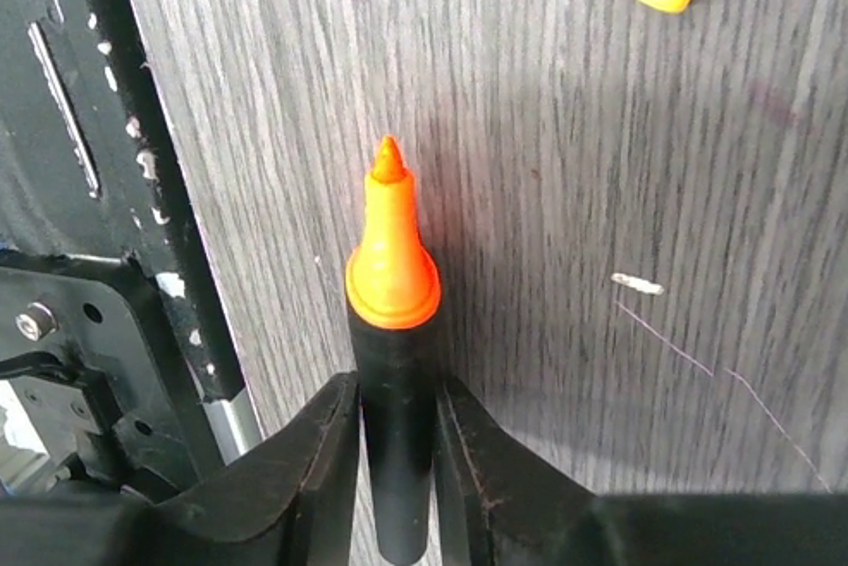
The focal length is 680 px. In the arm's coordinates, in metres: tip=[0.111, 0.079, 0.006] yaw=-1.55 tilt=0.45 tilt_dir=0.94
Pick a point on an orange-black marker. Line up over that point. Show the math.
Orange-black marker: pixel (393, 284)
Where the gripper would land: (395, 389)
Offset right in the picture ≈ 0.008 m
Offset up in the picture ≈ 0.041 m
Picture right, in the arm's axes = (cos(yaw), sin(yaw)) = (cos(-1.55), sin(-1.55)) = (0.021, -1.000)
Picture up, in the arm's axes = (-sin(yaw), cos(yaw)) = (1.000, 0.021)
Move = offset right * picture right + offset up * picture up = 0.008 * (0.021, -1.000) + 0.041 * (1.000, 0.021) = (0.041, -0.007) m
Goal = tip + move = (0.111, 0.079) + (0.041, -0.007) = (0.152, 0.072) m
Distance to move = sqrt(0.041^2 + (-0.007)^2) = 0.042 m
Lined up already (within 0.02 m)? 0.042 >= 0.02, so no
